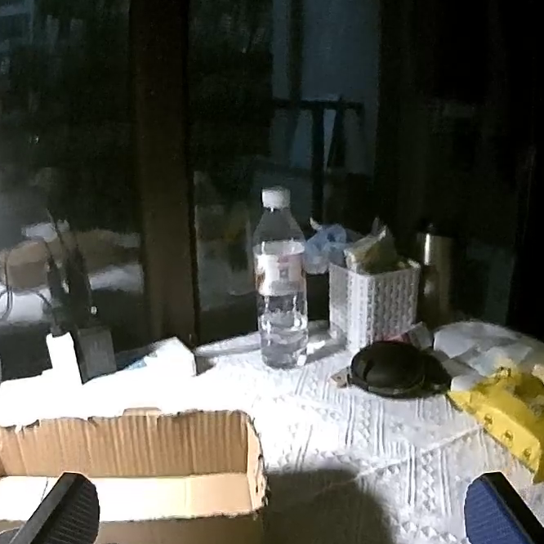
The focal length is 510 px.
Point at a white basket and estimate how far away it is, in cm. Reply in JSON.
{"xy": [371, 308], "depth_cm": 64.3}
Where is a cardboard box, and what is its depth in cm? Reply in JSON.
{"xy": [180, 481], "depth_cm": 44.3}
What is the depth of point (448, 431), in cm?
51.0
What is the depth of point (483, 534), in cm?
10.2
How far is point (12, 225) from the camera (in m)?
0.606
